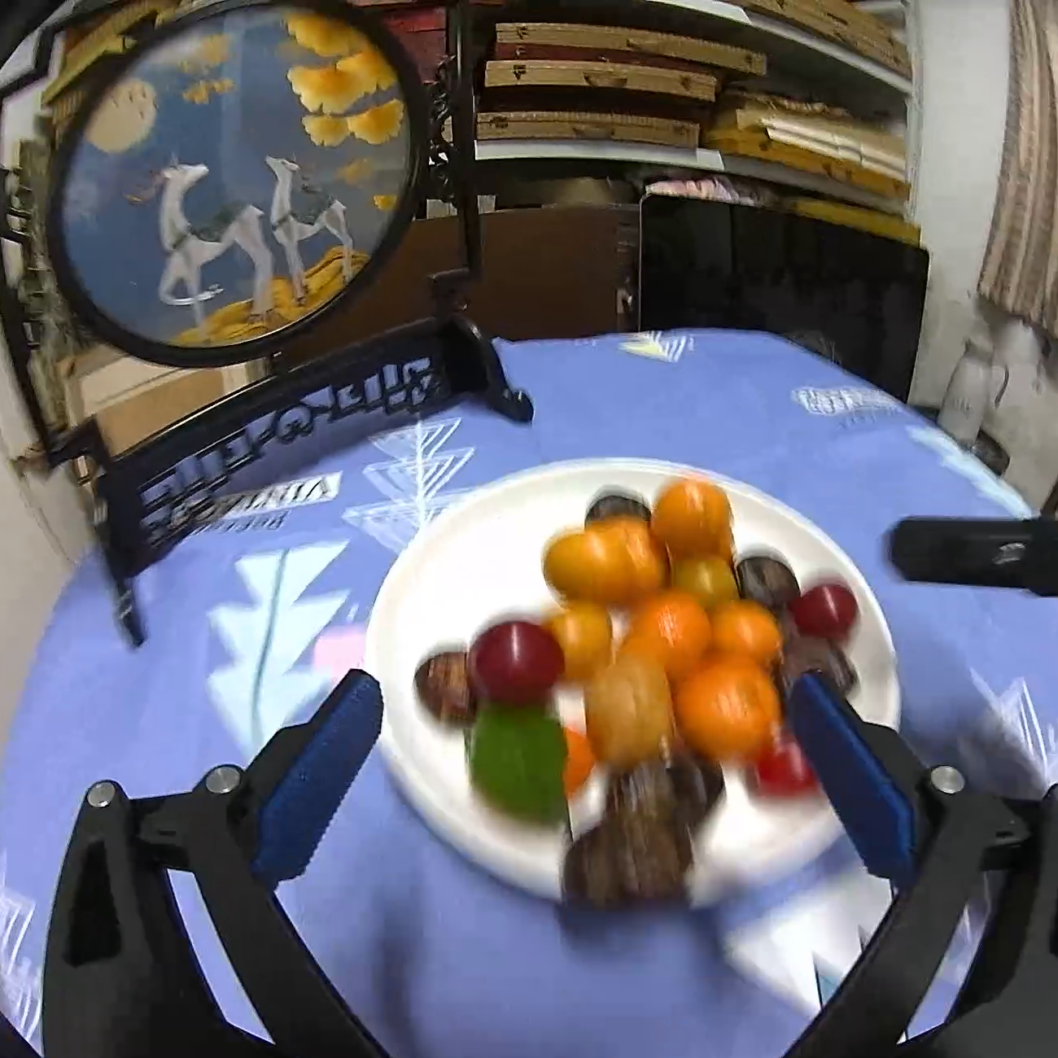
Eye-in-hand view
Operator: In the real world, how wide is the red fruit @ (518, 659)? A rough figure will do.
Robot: About 4 cm
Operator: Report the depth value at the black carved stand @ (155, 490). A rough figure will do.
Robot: About 27 cm
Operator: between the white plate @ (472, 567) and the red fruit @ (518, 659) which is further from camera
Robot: The white plate
